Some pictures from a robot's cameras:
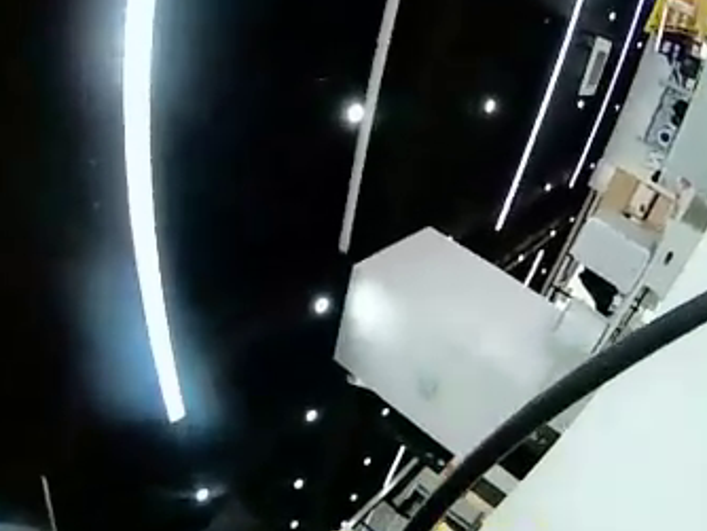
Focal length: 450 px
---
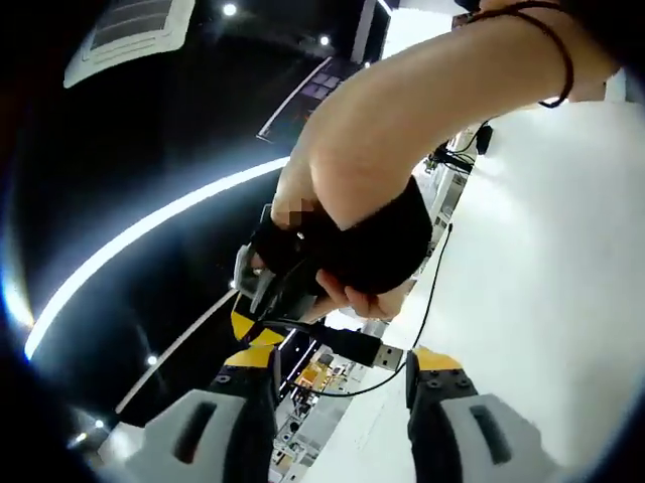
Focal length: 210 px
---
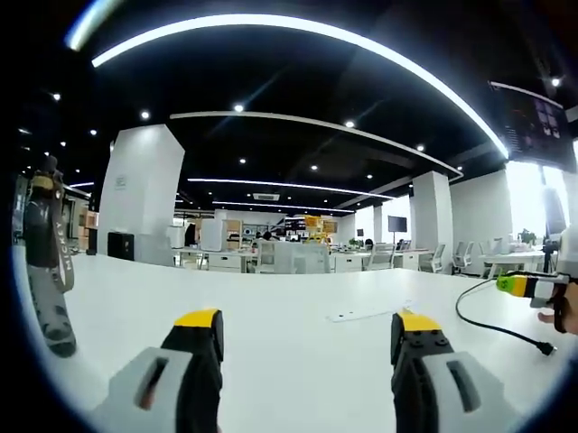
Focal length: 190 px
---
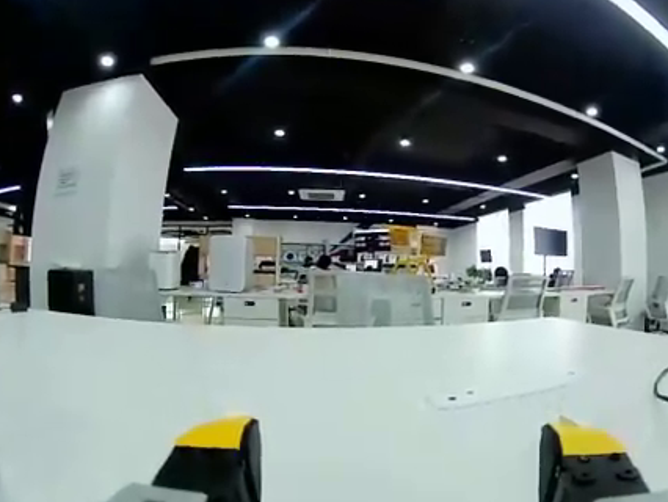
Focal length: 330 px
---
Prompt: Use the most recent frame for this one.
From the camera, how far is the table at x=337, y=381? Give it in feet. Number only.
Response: 1.6

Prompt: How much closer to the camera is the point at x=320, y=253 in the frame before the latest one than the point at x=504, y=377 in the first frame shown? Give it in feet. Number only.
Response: 3.8

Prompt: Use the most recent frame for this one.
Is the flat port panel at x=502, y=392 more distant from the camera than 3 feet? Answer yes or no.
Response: no

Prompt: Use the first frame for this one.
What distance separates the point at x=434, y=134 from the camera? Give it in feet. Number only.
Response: 12.5

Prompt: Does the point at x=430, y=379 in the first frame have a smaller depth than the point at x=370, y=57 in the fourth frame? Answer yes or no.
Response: no

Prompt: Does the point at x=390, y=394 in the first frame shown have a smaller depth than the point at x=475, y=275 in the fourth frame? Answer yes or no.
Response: yes

